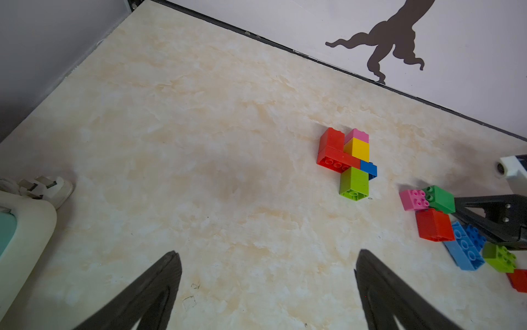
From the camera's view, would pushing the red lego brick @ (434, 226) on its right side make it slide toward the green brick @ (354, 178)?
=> yes
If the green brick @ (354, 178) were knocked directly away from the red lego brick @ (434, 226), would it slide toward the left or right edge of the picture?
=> left
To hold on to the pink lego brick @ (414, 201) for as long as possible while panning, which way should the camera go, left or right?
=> right
